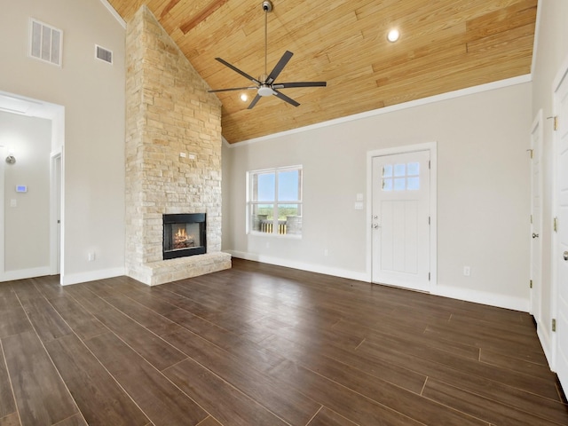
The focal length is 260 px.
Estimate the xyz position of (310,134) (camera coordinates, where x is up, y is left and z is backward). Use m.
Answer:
(1.56, -0.52, -5.22)

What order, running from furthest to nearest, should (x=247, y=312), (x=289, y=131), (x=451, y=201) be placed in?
1. (x=289, y=131)
2. (x=451, y=201)
3. (x=247, y=312)

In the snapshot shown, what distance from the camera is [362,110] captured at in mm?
4430

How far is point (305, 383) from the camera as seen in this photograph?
187 centimetres

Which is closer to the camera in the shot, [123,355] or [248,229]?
[123,355]

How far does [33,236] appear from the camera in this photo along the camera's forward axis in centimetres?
461

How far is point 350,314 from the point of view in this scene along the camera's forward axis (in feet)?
10.2

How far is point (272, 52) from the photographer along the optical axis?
411 cm

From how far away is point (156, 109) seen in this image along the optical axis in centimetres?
456

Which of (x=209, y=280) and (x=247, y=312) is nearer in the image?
(x=247, y=312)

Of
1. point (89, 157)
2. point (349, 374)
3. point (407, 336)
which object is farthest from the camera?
point (89, 157)

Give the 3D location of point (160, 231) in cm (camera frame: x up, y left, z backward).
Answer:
(-32, 217, -462)

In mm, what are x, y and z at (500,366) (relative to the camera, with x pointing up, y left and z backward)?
(-1216, -1714, -2078)

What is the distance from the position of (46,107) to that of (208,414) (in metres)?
5.06

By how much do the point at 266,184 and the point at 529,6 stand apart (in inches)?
190

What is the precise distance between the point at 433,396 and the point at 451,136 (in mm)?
3272

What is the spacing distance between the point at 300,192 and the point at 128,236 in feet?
11.1

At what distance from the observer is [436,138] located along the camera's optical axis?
12.4 feet

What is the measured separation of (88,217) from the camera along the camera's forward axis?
14.3 ft

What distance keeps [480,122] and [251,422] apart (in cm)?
414

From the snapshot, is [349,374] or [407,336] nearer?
[349,374]

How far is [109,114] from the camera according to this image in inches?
181

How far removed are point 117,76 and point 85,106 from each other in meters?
0.83
